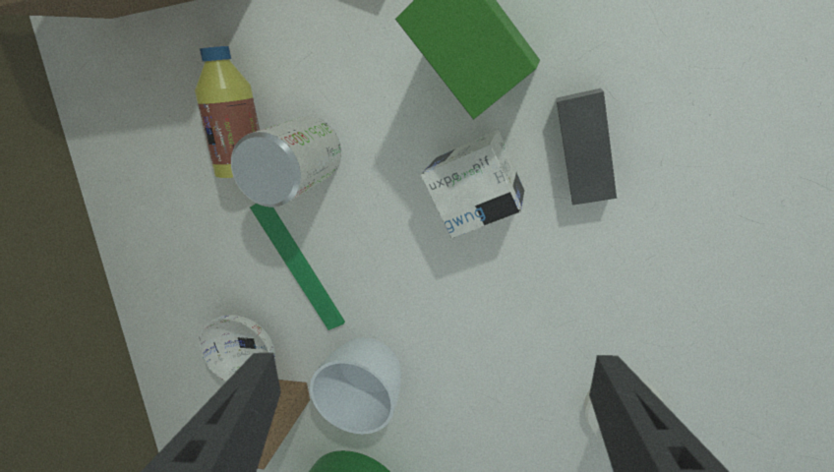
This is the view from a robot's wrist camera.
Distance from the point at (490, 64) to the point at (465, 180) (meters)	0.13m
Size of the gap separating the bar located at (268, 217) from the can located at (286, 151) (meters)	0.06m
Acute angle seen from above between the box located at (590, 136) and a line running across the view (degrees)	76 degrees
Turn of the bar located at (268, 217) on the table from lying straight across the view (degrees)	60 degrees
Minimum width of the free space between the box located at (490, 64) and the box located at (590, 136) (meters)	0.04m
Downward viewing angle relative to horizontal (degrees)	64 degrees
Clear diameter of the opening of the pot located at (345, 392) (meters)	0.10m
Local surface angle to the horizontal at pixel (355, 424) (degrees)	88 degrees
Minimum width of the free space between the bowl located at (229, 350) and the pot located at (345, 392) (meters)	0.07m
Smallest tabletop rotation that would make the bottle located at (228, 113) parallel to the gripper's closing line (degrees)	86 degrees
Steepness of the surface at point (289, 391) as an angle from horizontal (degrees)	90 degrees
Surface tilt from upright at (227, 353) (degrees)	51 degrees
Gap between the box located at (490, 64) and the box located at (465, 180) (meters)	0.03m
